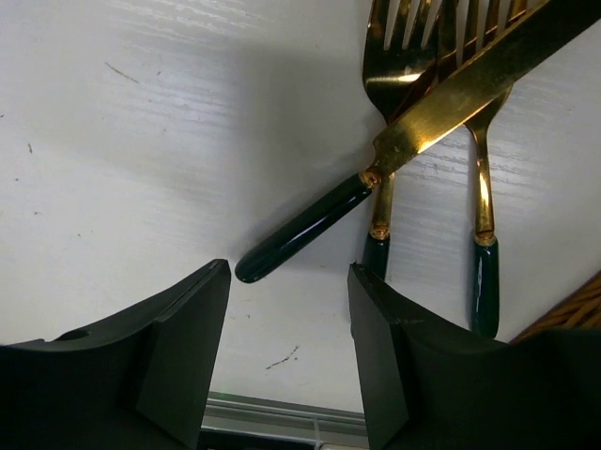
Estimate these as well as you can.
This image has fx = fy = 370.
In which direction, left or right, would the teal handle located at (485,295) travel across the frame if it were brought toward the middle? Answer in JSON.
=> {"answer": "left"}
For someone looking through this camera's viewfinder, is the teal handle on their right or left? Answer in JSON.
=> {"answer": "right"}
